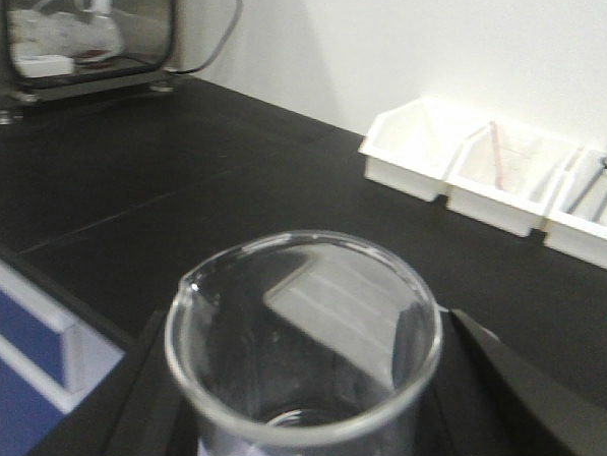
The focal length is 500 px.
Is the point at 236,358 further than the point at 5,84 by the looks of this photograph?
No

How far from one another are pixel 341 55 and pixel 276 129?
0.222 m

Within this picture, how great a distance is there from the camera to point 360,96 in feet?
3.653

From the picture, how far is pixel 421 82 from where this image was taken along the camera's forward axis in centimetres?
102.6

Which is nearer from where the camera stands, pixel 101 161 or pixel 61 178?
pixel 61 178

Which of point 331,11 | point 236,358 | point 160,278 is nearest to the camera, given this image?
point 236,358

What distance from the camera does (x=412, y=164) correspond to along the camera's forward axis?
84.7cm

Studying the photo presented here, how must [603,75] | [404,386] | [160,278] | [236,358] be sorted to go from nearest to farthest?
[404,386] < [236,358] < [160,278] < [603,75]

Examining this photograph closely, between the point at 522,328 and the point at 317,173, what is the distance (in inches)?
17.56

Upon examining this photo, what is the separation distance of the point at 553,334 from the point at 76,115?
3.045 feet

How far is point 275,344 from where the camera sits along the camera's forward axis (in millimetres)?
122

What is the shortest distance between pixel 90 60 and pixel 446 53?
74.7 centimetres

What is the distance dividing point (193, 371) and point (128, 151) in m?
0.869

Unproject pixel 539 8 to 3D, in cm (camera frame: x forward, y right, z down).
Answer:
(86.6, 40.9, -38.1)

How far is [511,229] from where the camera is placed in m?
0.804

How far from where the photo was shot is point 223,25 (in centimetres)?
125.7

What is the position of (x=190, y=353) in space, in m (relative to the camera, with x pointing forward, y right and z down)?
(0.101, -0.022, 0.025)

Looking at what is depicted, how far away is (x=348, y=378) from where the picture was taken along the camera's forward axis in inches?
4.71

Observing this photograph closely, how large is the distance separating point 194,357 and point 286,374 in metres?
0.030

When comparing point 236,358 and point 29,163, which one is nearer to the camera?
point 236,358

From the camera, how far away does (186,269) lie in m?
0.621

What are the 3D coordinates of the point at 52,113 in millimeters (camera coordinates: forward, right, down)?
(1011, -502, -230)

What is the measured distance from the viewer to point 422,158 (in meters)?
1.030
